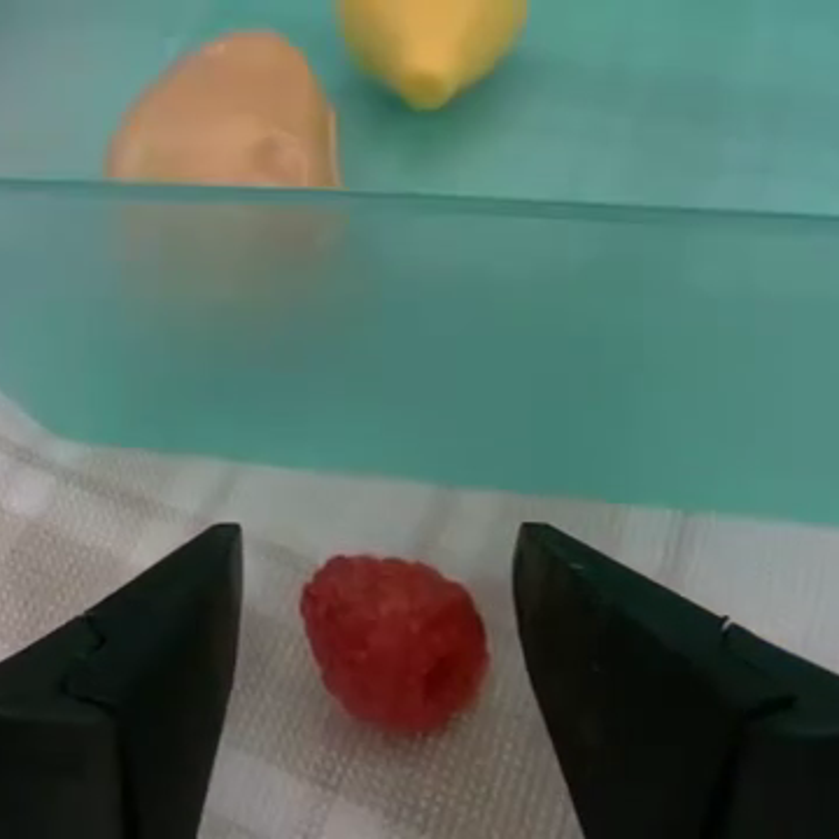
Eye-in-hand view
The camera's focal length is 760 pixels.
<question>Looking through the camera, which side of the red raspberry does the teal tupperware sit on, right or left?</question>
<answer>right</answer>
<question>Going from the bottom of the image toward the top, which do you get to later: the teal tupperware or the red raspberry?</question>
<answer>the teal tupperware</answer>
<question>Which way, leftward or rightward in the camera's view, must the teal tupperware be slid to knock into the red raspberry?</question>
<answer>leftward</answer>
